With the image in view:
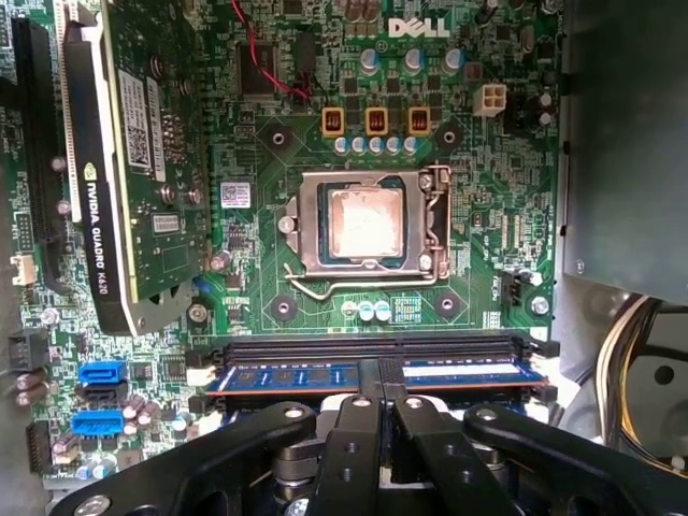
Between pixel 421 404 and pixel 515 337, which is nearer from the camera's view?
pixel 421 404

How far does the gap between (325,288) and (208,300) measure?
0.176 feet

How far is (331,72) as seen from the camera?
7.20 inches

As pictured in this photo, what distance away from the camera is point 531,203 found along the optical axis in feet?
0.630

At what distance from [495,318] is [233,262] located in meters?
0.123

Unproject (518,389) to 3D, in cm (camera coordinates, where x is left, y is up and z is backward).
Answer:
(-7.6, -5.5, -18.4)

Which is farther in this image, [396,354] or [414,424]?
[396,354]

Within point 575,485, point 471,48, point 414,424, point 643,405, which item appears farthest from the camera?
point 643,405

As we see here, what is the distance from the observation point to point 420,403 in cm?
12.6

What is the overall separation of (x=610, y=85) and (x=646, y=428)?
17.1 cm

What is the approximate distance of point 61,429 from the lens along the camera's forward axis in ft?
0.647

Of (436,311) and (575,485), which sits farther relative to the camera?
(436,311)

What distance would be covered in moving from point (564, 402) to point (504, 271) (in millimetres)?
72

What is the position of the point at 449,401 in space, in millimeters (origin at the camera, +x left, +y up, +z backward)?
(-43, -57, -174)

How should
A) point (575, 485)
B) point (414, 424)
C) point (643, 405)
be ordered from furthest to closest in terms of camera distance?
point (643, 405), point (414, 424), point (575, 485)

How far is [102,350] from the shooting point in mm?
194

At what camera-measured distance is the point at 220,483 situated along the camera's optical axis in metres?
0.092

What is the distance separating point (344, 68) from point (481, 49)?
0.197ft

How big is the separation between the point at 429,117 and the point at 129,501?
16.5cm

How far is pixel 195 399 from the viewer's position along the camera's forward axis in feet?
0.585

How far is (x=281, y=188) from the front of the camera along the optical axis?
7.39 inches

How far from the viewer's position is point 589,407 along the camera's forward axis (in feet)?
0.706

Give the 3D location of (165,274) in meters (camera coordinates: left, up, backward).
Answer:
(0.059, -0.004, -0.139)
